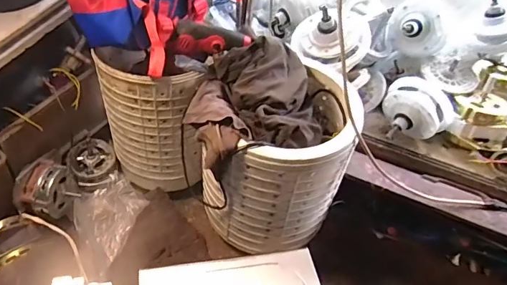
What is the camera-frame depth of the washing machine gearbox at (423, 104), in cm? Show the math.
Edges: (381, 108), (454, 108)
Real span across the line of sight: about 15.8 cm
Span in the image = 454 - 381 = 73 px
Focal length: about 420 px
Depth = focal length * real span / span in the image = 420 * 15.8 / 73 = 90.9 cm
